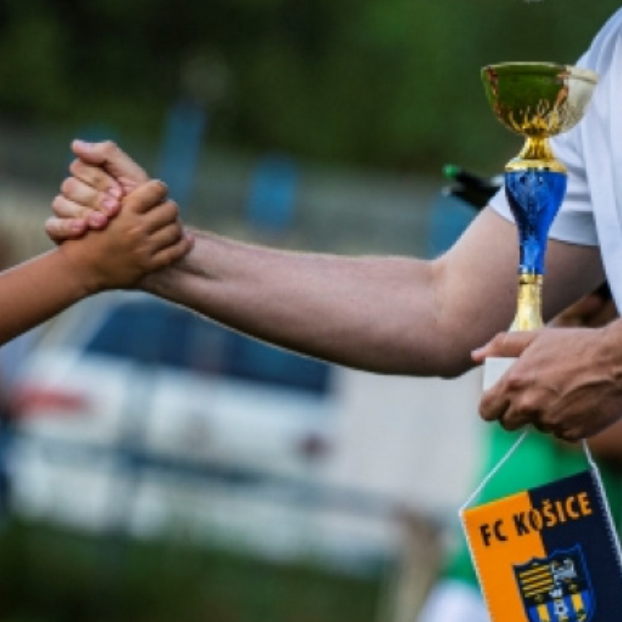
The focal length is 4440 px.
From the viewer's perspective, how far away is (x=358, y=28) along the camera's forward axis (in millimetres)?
69379

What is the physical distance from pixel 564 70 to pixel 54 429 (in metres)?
20.8

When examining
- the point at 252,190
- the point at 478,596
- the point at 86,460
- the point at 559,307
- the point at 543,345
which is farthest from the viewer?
the point at 252,190

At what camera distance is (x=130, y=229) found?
6.81 meters

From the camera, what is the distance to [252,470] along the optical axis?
77.5 ft

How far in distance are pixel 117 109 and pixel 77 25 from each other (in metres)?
1.45

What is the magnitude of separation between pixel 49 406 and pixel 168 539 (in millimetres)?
4040

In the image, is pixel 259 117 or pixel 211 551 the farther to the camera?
pixel 259 117

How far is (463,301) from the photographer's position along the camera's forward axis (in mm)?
7269

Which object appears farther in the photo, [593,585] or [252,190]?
[252,190]

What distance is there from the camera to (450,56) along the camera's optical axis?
6812 cm

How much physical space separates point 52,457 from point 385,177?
45965 mm

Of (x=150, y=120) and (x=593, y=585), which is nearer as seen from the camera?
(x=593, y=585)

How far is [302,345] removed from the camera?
7.30m

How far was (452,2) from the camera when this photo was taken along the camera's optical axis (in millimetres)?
68716

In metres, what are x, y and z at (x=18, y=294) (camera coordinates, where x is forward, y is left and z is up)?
(6.26, 0.41, 0.02)

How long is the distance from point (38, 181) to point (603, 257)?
3284cm

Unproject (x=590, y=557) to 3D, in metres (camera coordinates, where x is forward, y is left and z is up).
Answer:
(6.28, -0.39, -0.35)

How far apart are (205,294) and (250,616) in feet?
51.2

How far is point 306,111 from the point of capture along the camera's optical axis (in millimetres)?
68521

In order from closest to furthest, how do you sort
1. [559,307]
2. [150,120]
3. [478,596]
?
[559,307] < [478,596] < [150,120]

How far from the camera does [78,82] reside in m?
65.9

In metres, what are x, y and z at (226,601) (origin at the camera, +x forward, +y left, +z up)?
(22.80, 0.43, -1.49)
